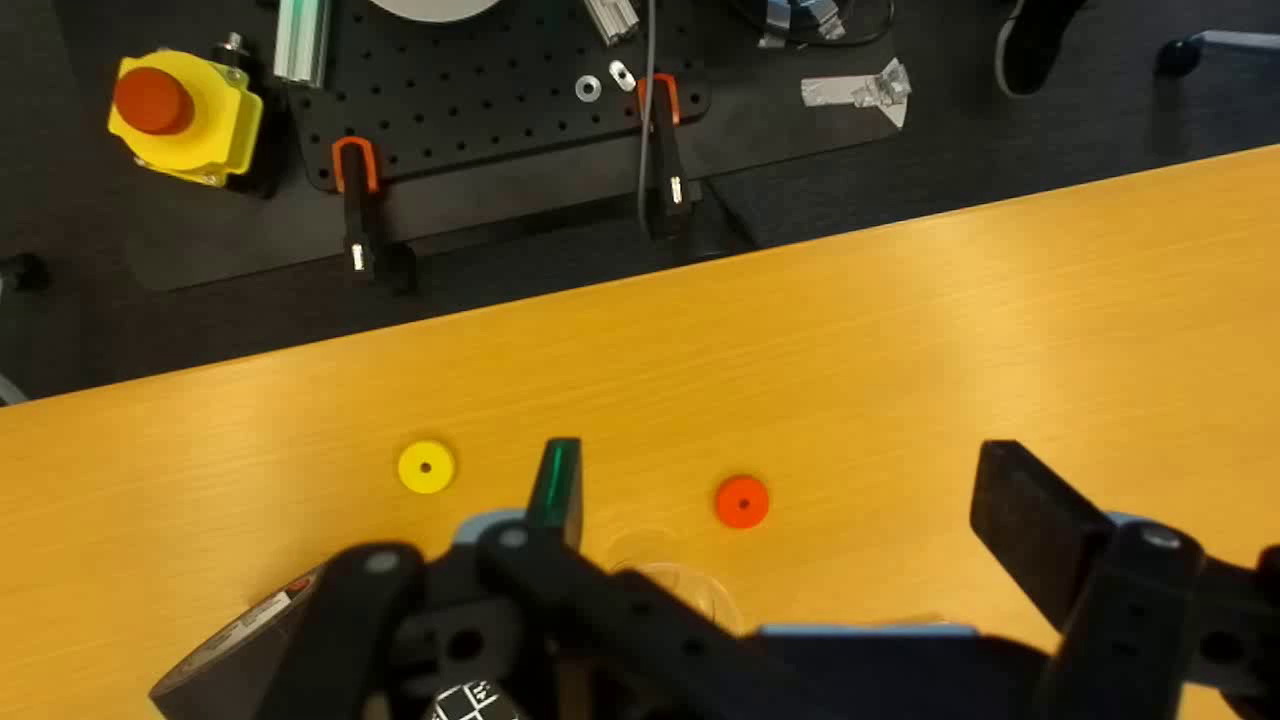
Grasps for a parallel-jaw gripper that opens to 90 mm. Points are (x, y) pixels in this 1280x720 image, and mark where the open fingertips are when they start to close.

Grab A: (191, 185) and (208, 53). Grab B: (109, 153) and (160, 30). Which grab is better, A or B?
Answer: A

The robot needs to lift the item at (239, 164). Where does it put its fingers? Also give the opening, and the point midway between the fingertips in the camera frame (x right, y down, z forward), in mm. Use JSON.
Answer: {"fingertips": [[161, 179], [212, 57]], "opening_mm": 90, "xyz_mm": [-312, -169, 502]}

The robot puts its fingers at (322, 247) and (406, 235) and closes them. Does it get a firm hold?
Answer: Yes

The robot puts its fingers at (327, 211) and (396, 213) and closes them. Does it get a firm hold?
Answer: Yes

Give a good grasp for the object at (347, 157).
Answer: [[338, 210], [385, 208]]

